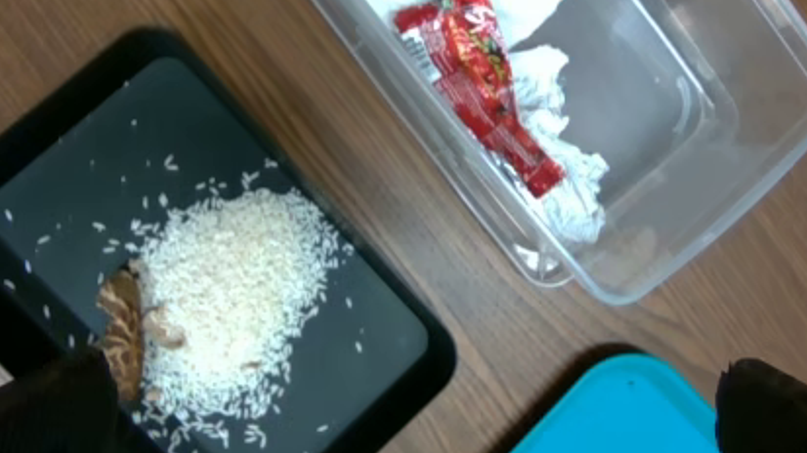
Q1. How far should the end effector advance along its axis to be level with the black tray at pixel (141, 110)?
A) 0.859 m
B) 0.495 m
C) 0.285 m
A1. C) 0.285 m

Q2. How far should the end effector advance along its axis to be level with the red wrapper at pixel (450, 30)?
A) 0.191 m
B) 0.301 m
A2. B) 0.301 m

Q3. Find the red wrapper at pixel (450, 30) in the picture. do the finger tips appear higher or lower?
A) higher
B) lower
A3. B) lower

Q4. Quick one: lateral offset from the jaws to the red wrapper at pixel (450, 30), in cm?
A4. 1.7 cm right

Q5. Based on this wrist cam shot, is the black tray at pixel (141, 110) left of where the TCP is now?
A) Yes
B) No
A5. A) Yes

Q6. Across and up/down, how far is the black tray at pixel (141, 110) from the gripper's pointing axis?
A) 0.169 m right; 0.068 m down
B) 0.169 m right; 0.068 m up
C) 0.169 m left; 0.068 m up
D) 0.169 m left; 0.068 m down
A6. D) 0.169 m left; 0.068 m down

